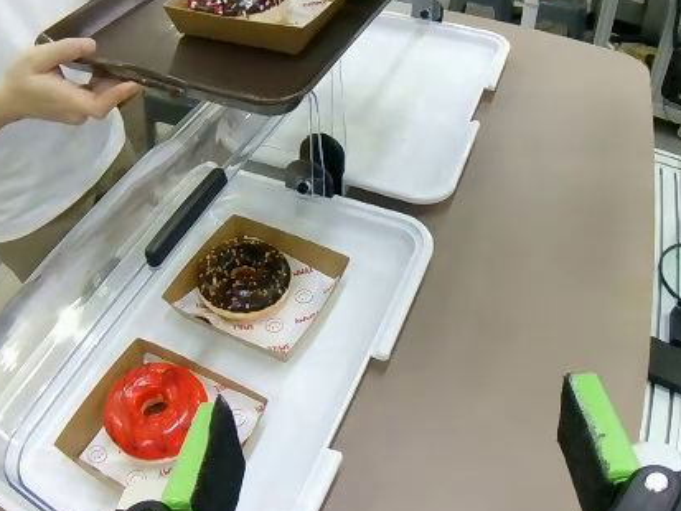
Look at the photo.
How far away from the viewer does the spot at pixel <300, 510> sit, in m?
The depth is 0.437 meters.
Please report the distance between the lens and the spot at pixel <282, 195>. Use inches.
It's 26.7 inches away.
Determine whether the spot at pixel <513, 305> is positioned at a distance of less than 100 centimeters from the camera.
yep
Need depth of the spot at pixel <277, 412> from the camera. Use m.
Somewhere near 0.508 meters.
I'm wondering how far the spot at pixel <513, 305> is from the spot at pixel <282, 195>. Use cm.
About 28.4 centimeters.
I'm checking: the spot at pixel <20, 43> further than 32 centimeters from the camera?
yep
